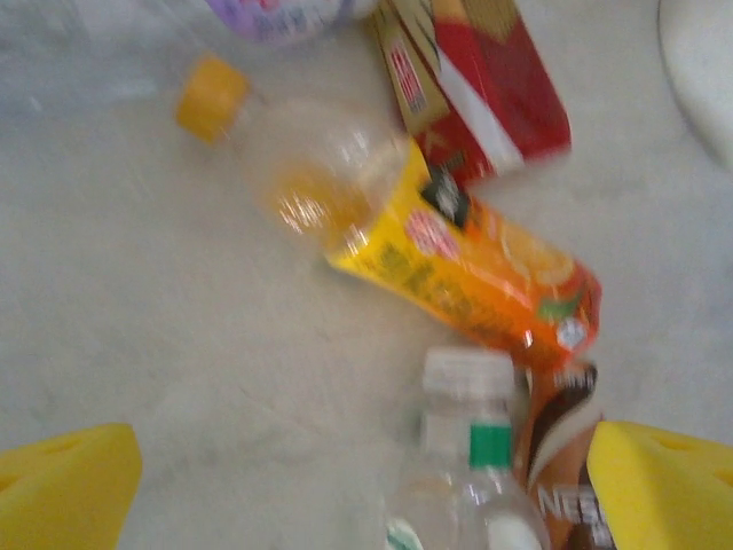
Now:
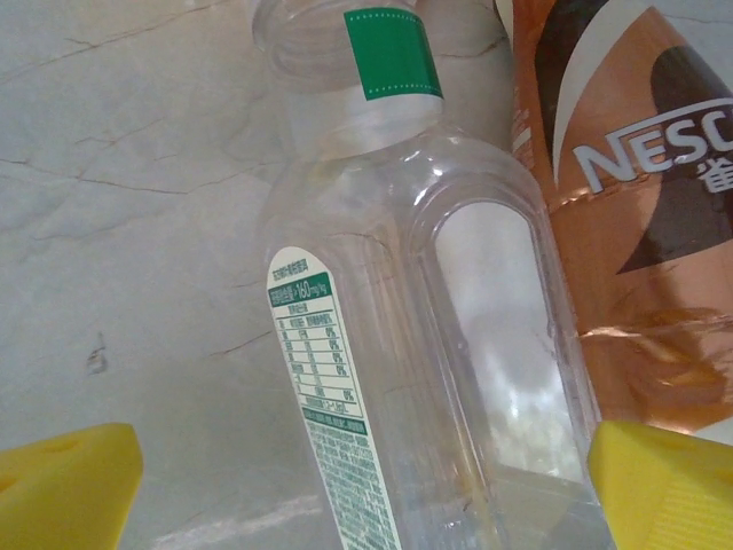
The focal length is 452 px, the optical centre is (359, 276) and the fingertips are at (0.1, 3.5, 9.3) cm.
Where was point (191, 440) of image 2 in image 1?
out of view
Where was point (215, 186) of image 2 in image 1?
[371, 442]
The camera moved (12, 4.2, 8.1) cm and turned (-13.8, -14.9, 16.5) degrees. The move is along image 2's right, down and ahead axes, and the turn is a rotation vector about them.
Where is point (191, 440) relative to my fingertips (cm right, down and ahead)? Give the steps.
In image 1: out of view, so can't triangulate
Depth ~ 12.9 cm
Right of the camera = (x - centre x) * depth / focal length = (191 - 359) * 12.9 / 452 = -4.8 cm
Down from the camera = (y - centre y) * depth / focal length = (440 - 276) * 12.9 / 452 = 4.7 cm
Offset = (right, down, depth) - fingertips = (-4.8, 4.7, 12.9) - (0.1, 3.5, 9.3) = (-4.9, 1.2, 3.6) cm
Between the fingers? no
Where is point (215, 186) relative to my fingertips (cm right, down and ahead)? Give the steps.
In image 1: (371, 442)
Lens distortion: small
Corrected for the turn = (371, 442) rotated by (13.8, 14.9, -16.5) degrees = (519, 306)
Disparity in x = 519 - 215 = 304 px
Pixels from centre = 519 - 359 = 160 px
Depth = (focal length * move right - pixels from centre * move ahead) / disparity = (452 * 12 - 160 * 8.1) / 304 = (5424 - 1296) / 304 = 4128 / 304 = 13.6 cm
Right of the camera = (x - centre x) * depth / focal length = (215 - 359) * 13.6 / 452 = -4.3 cm
Down from the camera = (y - centre y) * depth / focal length = (186 - 276) * 13.6 / 452 = -2.7 cm
Offset = (right, down, depth) - fingertips = (-4.3, -2.7, 13.6) - (0.1, 3.5, 9.3) = (-4.4, -6.2, 4.3) cm
Between the fingers? no
